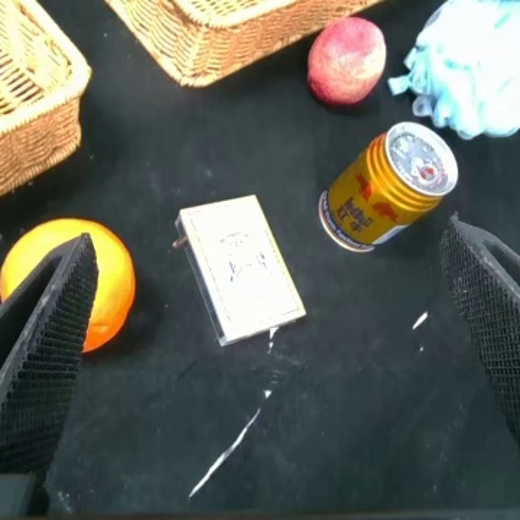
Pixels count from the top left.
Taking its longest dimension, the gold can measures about 10.7 cm.
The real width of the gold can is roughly 5.8 cm.
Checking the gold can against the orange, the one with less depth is the orange.
